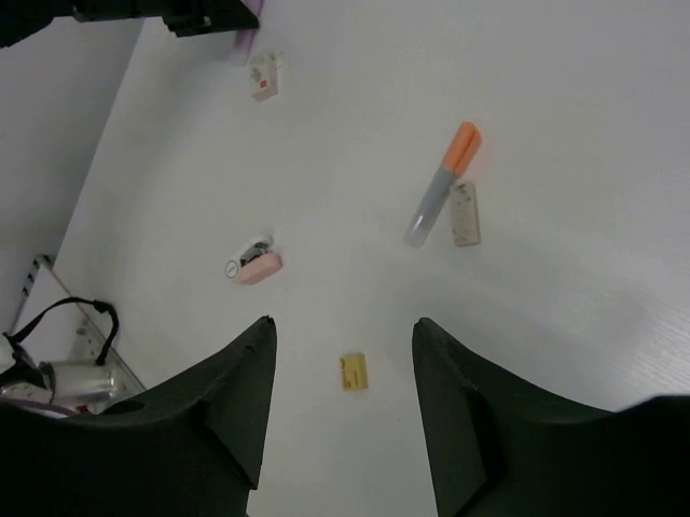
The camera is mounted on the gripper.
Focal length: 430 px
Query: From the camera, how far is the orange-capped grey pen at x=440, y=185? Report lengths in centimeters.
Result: The camera is 37.4 cm from the orange-capped grey pen at x=440, y=185.
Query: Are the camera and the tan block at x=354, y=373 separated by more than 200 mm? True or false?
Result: True.
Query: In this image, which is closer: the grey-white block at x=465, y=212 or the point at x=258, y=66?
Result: The grey-white block at x=465, y=212 is in front.
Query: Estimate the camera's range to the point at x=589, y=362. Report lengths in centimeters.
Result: I'd estimate 31.0 cm.
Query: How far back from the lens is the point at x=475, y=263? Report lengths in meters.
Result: The camera is 0.364 m from the point at x=475, y=263.
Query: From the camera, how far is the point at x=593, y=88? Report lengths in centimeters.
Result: Roughly 33.1 cm.
